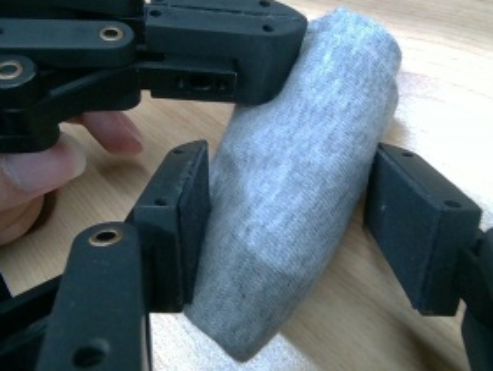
Physically, the grey cloth is about 7.9 cm in length.
The grey cloth is approximately 3.4 cm in width.
